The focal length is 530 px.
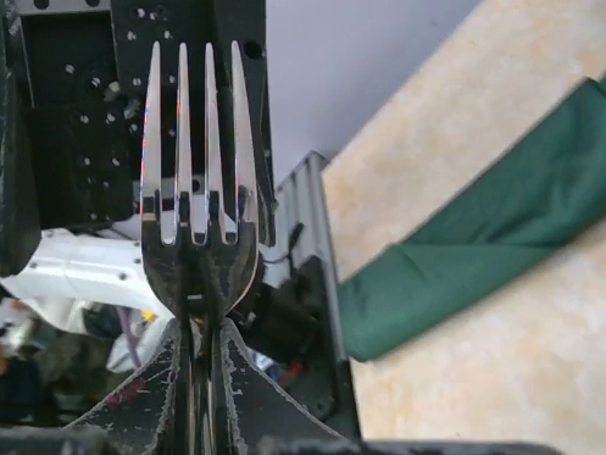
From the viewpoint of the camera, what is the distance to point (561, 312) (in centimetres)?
33.0

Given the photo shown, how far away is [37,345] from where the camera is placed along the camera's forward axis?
102.55 inches

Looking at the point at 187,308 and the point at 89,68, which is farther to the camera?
the point at 89,68

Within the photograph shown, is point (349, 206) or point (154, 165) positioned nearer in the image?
point (154, 165)

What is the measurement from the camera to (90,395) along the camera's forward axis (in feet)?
8.805

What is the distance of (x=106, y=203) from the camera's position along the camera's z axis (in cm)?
20.9

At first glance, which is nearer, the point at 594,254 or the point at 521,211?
the point at 594,254

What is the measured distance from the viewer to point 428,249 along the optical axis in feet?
1.348

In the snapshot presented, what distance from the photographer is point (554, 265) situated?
0.351m

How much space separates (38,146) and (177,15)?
0.249 feet

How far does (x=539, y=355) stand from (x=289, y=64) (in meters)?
0.479

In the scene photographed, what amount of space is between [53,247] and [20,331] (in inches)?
96.89

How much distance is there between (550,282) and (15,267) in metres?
0.312

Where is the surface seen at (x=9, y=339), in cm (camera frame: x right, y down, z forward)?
(-151.5, 57.8, 249.8)

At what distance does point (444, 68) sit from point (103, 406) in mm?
562

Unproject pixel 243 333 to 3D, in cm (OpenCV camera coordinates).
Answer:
(-5.5, 9.6, 47.1)

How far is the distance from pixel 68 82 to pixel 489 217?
0.950 ft

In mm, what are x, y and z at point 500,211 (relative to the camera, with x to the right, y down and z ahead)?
(130, -10, 380)

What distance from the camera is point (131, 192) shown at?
211mm

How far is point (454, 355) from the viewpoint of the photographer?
37.4cm

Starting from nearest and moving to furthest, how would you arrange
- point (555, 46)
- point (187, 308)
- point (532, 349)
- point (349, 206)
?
point (187, 308) < point (532, 349) < point (555, 46) < point (349, 206)

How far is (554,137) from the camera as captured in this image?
36.7cm

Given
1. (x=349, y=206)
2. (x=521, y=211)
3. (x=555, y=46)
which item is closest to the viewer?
(x=521, y=211)
